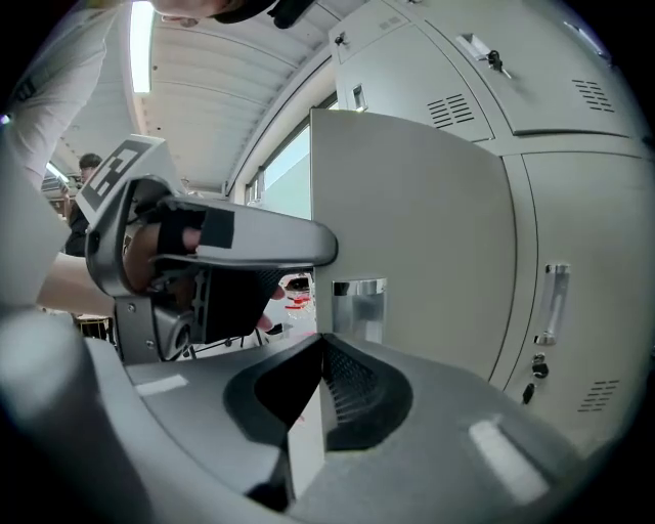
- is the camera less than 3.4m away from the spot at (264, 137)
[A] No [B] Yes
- B
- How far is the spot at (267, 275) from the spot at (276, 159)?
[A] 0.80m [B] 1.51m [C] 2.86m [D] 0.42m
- C
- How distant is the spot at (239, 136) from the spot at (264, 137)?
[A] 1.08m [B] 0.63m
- B
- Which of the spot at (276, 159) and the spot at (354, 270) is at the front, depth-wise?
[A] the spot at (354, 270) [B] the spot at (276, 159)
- A
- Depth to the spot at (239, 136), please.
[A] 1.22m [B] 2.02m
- B
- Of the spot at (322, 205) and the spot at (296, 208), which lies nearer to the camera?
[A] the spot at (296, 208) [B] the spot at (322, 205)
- B
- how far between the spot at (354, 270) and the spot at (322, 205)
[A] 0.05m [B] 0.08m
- A
